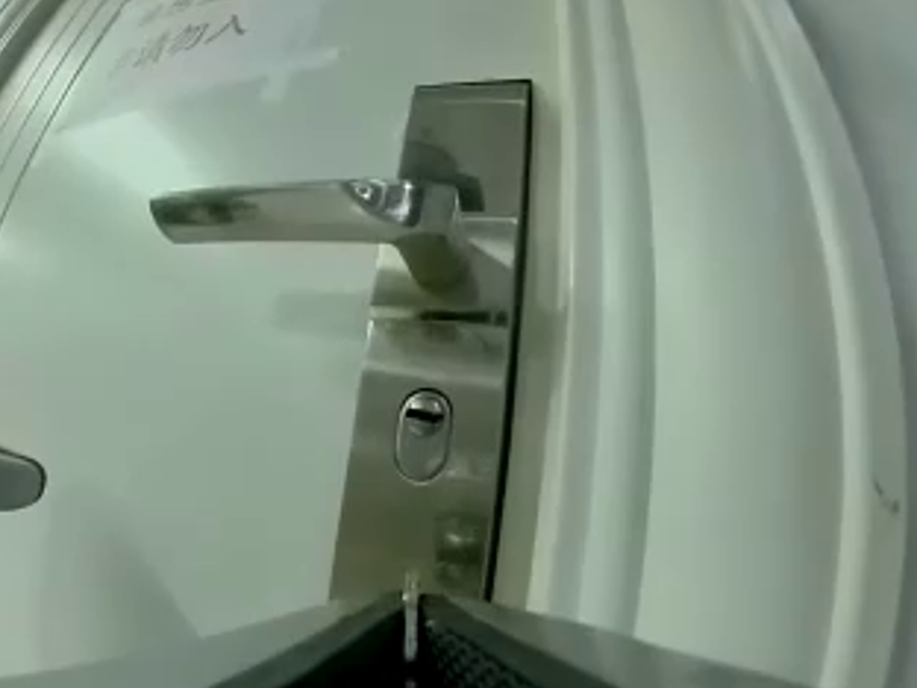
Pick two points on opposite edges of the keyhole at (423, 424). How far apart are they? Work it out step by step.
Real span ≈ 4.0 cm
Endpoints: (423, 389), (423, 483)
Apparent span = 483 - 389 = 94 px
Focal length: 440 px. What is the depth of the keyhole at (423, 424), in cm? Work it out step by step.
Depth = focal length * real span / apparent span = 440 * 4.0 / 94 = 18.7 cm
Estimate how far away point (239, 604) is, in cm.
19.9
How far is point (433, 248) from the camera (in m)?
0.165
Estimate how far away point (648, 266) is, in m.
0.158
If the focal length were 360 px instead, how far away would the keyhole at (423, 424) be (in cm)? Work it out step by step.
Depth = focal length * real span / apparent span = 360 * 4.0 / 94 = 15.3 cm
